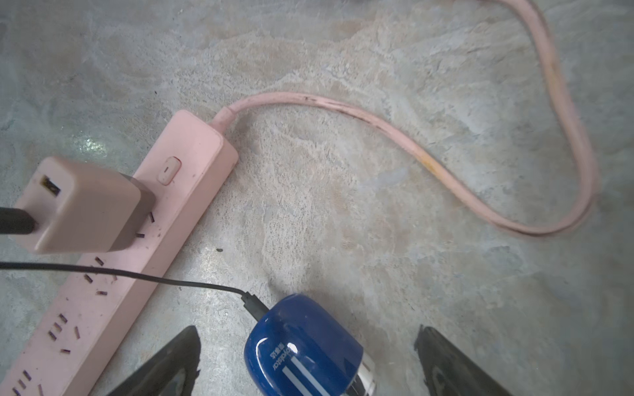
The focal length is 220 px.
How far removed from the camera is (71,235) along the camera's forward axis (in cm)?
10.9

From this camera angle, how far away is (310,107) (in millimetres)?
169

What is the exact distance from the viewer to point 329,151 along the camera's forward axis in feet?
0.534

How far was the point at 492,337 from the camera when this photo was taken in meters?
0.135

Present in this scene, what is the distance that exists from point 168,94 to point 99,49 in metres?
0.088

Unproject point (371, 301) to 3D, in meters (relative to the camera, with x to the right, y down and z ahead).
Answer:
(0.043, 0.057, 0.147)

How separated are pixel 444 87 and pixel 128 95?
0.256 m

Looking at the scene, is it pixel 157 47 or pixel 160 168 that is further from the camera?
pixel 157 47

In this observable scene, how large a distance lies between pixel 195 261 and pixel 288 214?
0.256ft

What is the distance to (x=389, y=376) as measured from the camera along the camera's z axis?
0.140m

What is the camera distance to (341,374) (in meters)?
0.110

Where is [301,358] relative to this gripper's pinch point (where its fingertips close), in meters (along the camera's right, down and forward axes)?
(-0.003, 0.018, 0.016)

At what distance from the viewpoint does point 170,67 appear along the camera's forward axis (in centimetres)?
19.2

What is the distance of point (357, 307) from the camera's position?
148 millimetres

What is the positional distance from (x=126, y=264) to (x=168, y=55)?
0.544 feet

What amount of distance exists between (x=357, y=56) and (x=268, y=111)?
0.078 meters

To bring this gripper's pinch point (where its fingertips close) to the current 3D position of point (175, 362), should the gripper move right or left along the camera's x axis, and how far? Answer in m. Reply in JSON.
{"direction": "left", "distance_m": 0.045}

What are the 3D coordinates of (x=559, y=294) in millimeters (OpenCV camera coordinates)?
(151, 47, 133)

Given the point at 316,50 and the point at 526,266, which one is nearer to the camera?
the point at 526,266

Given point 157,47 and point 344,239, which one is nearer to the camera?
point 344,239

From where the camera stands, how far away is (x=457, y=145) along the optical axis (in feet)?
0.494

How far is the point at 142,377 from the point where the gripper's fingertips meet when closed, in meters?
0.058

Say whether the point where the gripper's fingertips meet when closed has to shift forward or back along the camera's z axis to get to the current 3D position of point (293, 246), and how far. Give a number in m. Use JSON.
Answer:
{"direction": "forward", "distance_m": 0.063}

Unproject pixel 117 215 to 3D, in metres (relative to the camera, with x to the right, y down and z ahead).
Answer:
(-0.108, 0.003, 0.126)

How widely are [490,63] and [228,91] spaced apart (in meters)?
0.193
